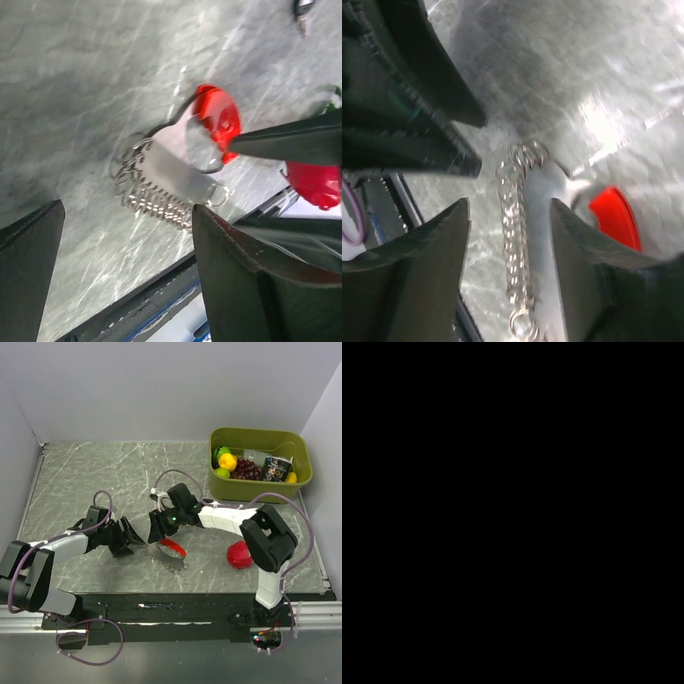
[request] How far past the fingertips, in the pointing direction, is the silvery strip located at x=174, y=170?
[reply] 64 millimeters
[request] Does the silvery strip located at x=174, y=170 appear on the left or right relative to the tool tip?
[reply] right
